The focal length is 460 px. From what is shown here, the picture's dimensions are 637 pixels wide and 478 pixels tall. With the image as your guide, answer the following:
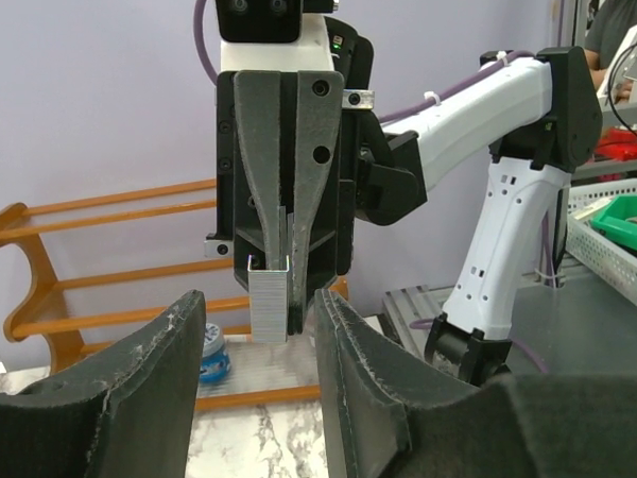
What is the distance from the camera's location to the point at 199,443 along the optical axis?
0.61 meters

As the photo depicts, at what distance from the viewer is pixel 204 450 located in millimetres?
597

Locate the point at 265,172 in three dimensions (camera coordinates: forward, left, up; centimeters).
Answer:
(19.8, 2.3, 2.9)

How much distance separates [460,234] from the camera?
85.1 centimetres

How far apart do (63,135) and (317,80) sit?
2.047 feet

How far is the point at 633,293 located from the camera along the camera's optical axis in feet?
2.46

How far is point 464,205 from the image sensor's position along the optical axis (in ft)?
2.71

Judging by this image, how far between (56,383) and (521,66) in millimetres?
457

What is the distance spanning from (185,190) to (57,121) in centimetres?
22.6

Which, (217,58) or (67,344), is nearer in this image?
(217,58)

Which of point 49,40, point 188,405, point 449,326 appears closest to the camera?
point 188,405

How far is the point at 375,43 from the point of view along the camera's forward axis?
68.7cm

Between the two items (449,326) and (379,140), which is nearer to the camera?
(379,140)

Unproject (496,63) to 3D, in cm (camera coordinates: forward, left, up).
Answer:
(44.3, -16.6, 16.4)

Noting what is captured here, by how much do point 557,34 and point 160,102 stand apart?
596mm

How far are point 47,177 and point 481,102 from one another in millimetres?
651

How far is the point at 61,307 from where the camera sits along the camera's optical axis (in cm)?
73.8

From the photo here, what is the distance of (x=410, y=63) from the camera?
707 millimetres

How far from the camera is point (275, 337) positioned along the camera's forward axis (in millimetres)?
161

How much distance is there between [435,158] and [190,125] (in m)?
0.45

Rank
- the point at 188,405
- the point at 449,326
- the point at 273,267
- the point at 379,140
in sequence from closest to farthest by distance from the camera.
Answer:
the point at 188,405 → the point at 273,267 → the point at 379,140 → the point at 449,326

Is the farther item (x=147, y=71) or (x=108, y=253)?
(x=108, y=253)

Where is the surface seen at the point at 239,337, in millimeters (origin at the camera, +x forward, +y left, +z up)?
(789, 138, -171)
